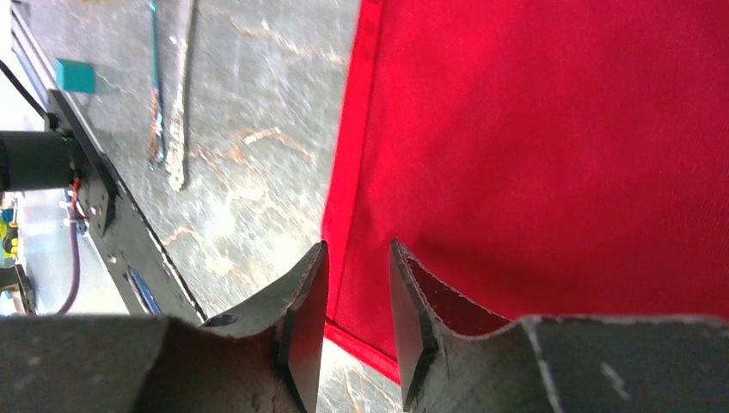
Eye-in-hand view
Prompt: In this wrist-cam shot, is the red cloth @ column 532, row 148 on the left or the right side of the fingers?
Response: right

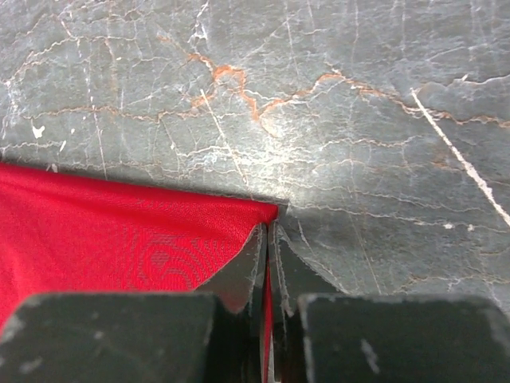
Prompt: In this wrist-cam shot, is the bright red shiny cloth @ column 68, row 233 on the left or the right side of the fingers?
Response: left

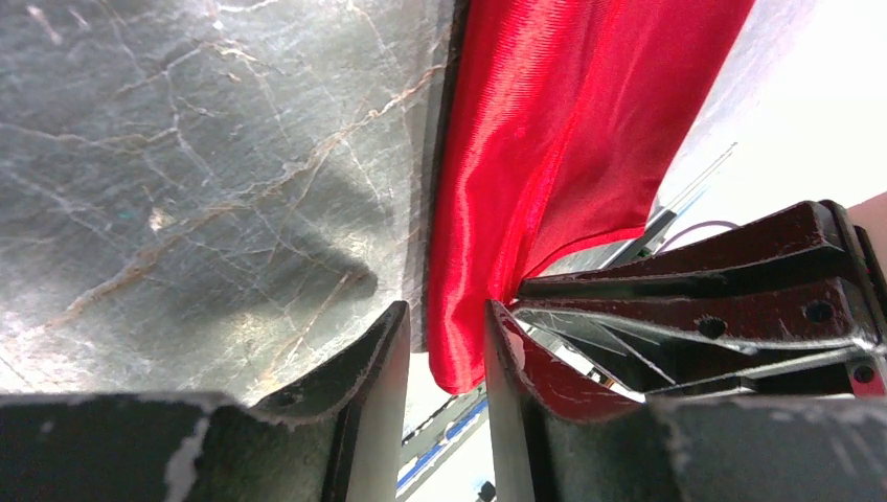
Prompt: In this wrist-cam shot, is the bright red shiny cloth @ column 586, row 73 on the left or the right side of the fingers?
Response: right

